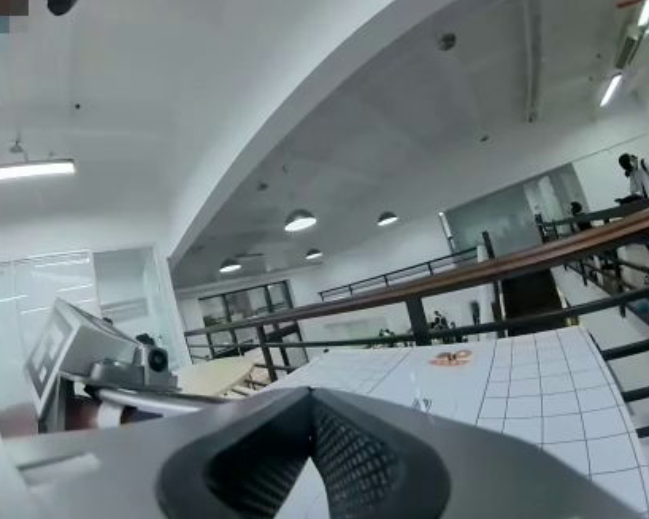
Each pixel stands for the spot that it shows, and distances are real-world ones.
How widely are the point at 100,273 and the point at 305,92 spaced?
3.910 m

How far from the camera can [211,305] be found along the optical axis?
5611 mm

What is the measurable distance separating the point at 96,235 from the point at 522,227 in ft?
26.875

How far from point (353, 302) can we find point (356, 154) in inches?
174.99

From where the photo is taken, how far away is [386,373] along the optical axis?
27.14 inches

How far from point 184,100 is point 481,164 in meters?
5.931

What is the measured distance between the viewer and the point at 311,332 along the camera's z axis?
23.560 ft

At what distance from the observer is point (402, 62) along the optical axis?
2721mm

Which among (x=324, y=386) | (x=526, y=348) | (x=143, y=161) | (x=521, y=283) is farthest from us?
(x=521, y=283)

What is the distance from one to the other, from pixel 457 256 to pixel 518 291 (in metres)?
1.710

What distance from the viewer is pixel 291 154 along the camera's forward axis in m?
4.185

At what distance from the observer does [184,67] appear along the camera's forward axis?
1958 millimetres

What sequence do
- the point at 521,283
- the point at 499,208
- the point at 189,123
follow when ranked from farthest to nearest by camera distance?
1. the point at 499,208
2. the point at 521,283
3. the point at 189,123

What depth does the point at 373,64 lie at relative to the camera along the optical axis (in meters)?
2.696

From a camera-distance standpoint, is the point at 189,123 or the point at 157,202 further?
the point at 157,202

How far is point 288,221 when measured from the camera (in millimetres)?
3660

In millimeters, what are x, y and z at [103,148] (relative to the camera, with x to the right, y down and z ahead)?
(-2973, -1569, 2373)

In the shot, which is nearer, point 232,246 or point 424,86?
point 424,86

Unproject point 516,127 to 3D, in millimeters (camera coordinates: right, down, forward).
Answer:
(4298, -2972, 4218)

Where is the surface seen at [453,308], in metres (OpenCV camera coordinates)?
(3.237, 1.206, 5.564)

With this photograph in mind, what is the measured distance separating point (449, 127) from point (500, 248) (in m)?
3.109

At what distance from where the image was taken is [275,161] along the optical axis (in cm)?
417.0

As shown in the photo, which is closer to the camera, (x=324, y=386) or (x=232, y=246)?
(x=324, y=386)
